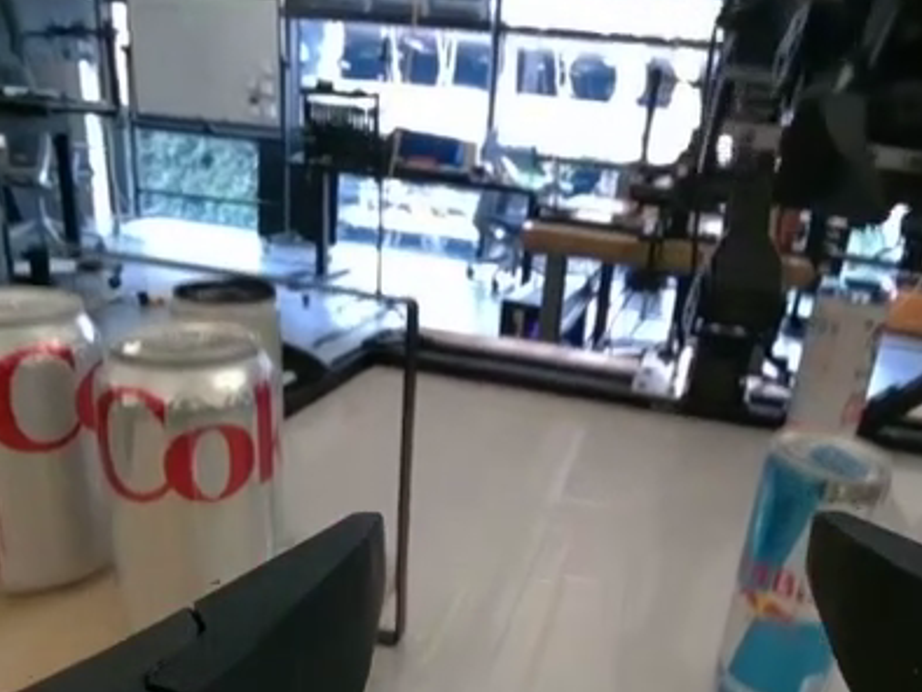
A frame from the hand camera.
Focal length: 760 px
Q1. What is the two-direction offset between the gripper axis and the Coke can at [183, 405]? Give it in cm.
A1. Aligning the claw with the Coke can at [183, 405] in the gripper's frame takes 13.2 centimetres to the left and 3.3 centimetres down.

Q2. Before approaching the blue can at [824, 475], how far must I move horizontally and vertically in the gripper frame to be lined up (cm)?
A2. Go 11.3 centimetres to the right and 7.6 centimetres down.

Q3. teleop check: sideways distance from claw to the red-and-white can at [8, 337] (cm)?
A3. Should be 21.5 centimetres to the left.

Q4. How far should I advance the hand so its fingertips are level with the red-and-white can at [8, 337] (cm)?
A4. I'd say 19.1 centimetres.

